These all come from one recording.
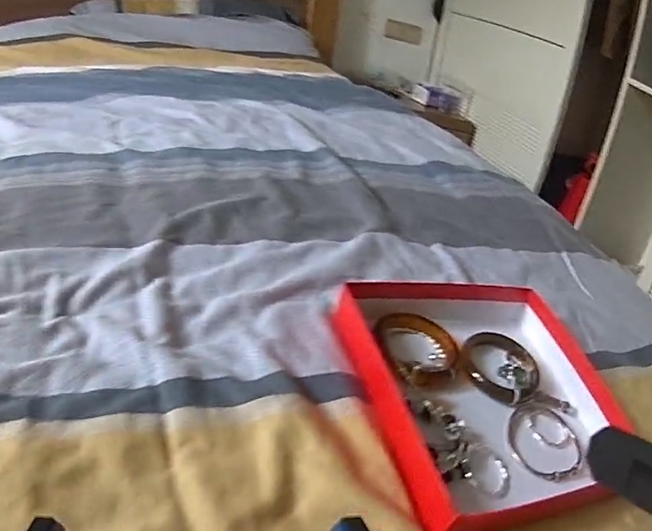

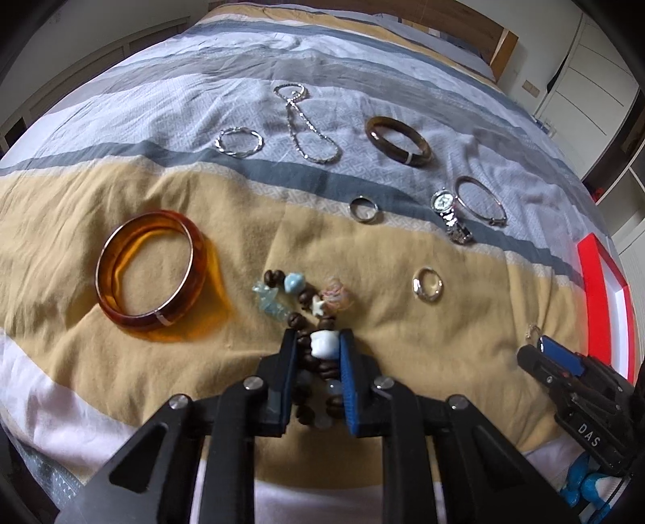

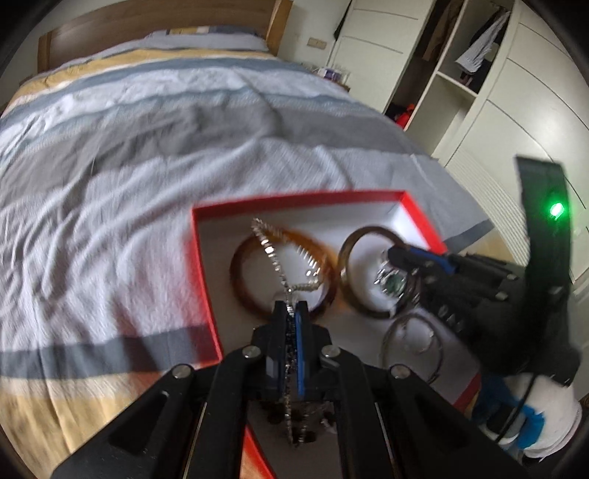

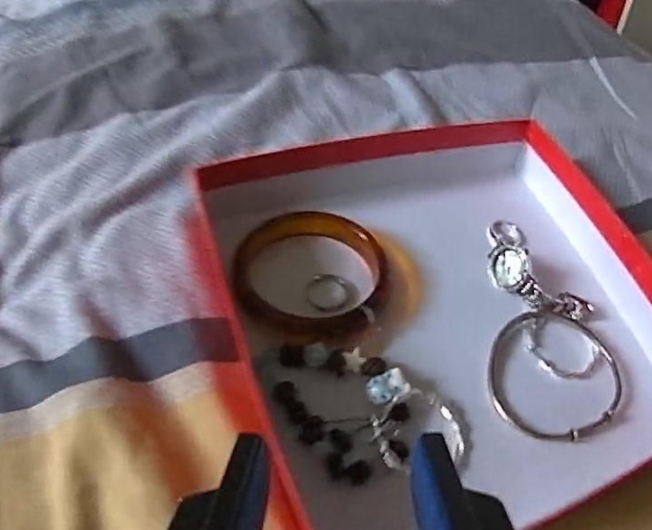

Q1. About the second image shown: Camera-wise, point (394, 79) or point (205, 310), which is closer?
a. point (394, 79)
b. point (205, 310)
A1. b.

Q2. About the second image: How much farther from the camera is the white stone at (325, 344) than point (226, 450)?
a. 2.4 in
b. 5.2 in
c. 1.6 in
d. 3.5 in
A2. a.

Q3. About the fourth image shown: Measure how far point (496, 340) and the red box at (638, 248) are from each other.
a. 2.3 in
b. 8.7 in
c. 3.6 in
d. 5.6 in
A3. c.

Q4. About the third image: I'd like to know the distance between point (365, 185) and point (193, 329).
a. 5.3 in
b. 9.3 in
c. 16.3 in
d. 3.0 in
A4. b.

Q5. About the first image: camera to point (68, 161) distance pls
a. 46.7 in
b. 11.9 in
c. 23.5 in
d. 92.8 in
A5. c.

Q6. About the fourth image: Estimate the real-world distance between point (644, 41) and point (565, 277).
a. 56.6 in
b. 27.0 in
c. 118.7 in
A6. a.

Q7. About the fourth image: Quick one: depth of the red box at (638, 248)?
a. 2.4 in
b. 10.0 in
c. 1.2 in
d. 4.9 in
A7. b.

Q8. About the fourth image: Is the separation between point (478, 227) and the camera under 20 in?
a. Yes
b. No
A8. a.

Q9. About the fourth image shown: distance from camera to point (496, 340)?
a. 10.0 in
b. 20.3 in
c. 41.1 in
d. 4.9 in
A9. a.

